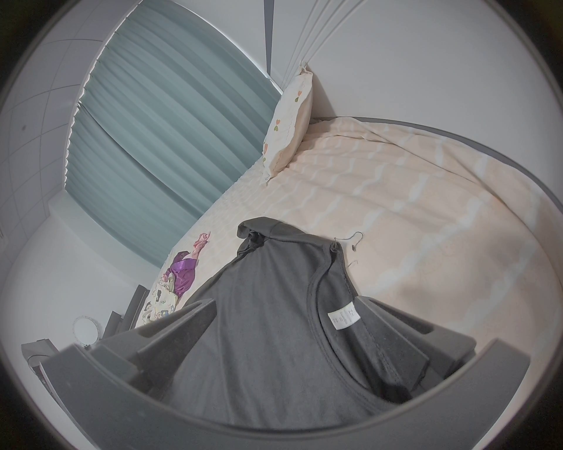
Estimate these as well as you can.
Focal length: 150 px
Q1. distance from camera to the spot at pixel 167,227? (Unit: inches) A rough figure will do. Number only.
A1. 72

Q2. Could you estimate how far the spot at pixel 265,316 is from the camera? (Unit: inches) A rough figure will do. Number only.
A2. 8

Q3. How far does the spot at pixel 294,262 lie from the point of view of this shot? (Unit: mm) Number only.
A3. 232

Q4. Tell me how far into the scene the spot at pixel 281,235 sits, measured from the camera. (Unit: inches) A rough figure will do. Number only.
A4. 10

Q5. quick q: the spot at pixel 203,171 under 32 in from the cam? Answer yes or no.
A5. No.

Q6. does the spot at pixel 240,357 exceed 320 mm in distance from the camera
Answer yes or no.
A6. No.

